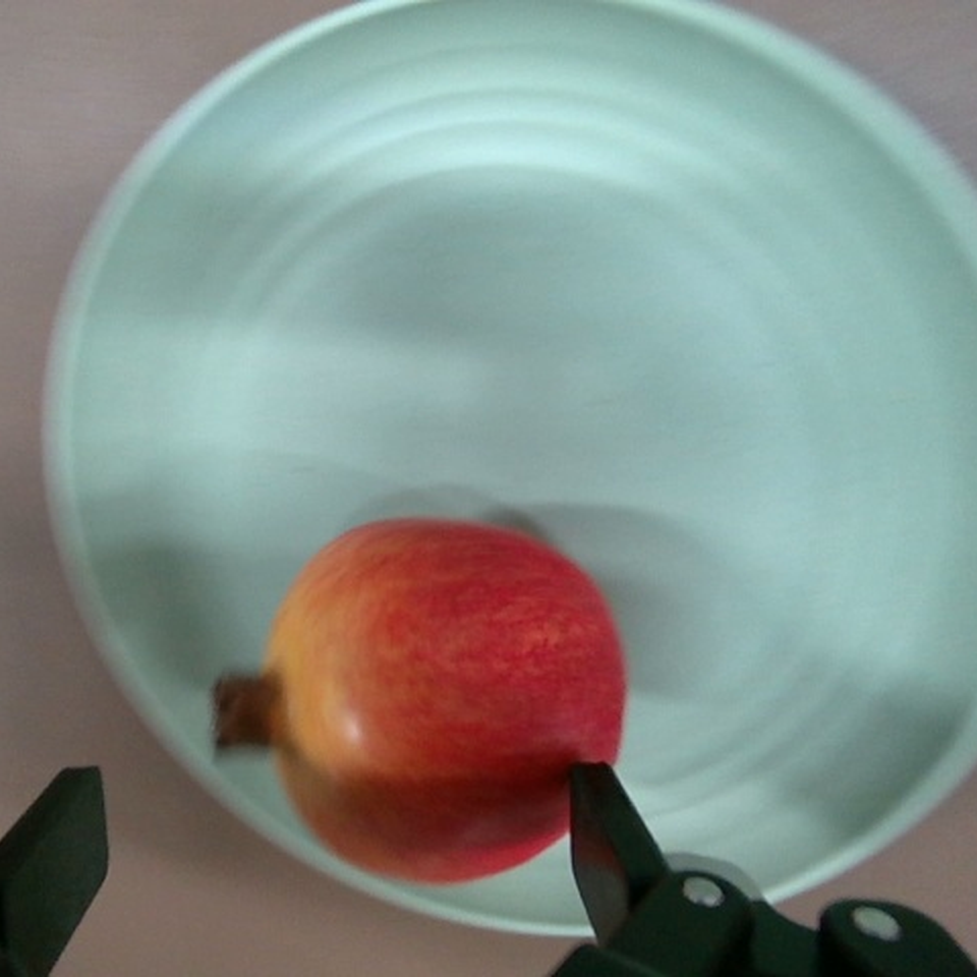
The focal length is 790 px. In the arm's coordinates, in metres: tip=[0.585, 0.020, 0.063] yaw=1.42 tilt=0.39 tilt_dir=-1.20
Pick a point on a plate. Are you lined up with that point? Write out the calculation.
Plate: pixel (550, 265)
Where the gripper would land: (338, 778)
Error right in the picture ≈ 0.030 m
Error up in the picture ≈ 0.102 m
Picture right, in the arm's axes = (cos(yaw), sin(yaw)) = (cos(1.42), sin(1.42)) = (0.150, 0.989)
Picture up, in the arm's axes = (-sin(yaw), cos(yaw)) = (-0.989, 0.150)
Move = error right × picture right + error up × picture up = 0.030 × (0.150, 0.989) + 0.102 × (-0.989, 0.150) = (-0.096, 0.045) m
Goal = tip + move = (0.585, 0.020) + (-0.096, 0.045) = (0.489, 0.065) m
Length of the move = √((-0.096)² + 0.045²) = 0.106 m
Lined up (within 0.02 m)? 0.106 ≥ 0.02, so no
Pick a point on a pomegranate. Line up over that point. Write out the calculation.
Pomegranate: pixel (436, 691)
Where the gripper would land: (338, 778)
Error right in the picture ≈ 0.022 m
Error up in the picture ≈ 0.028 m
Picture right, in the arm's axes = (cos(yaw), sin(yaw)) = (cos(1.42), sin(1.42)) = (0.150, 0.989)
Picture up, in the arm's axes = (-sin(yaw), cos(yaw)) = (-0.989, 0.150)
Move = error right × picture right + error up × picture up = 0.022 × (0.150, 0.989) + 0.028 × (-0.989, 0.150) = (-0.024, 0.026) m
Goal = tip + move = (0.585, 0.020) + (-0.024, 0.026) = (0.561, 0.046) m
Length of the move = √((-0.024)² + 0.026²) = 0.035 m
Lined up before moving (within 0.02 m)? 0.035 ≥ 0.02, so no
